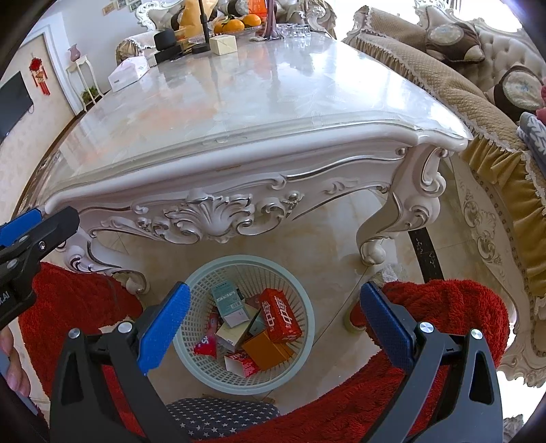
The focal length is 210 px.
<question>Looking at this photo, what's the depth of the teal-and-white box at <226, 301>? [centimeters] Answer in a sentence.</question>
<answer>Measured from the camera, the teal-and-white box at <226, 301> is 36.0 centimetres away.</answer>
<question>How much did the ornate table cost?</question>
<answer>I can't tell what the table cost from a photo.</answer>
<question>Please report the distance between the lens and the red carton at <280, 315>. [centimeters] Answer in a sentence.</question>
<answer>The red carton at <280, 315> lies at roughly 33.0 centimetres from the camera.</answer>
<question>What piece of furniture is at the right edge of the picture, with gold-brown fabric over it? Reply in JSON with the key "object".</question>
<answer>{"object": "sofa"}</answer>
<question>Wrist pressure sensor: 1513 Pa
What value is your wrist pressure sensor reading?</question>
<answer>My wrist pressure sensor is reading 1513 Pa.</answer>
<question>Are the camera and the orange box at <268, 351> separated by more than 10 centimetres? True or false?</question>
<answer>True</answer>
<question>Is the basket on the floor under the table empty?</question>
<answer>No, the basket has several small boxes and packets in it.</answer>
<question>Depth of pixel <134, 194> from the viewer? [centimeters] Answer in a sentence.</question>
<answer>The estimated depth of pixel <134, 194> from the camera is 21.0 centimetres.</answer>
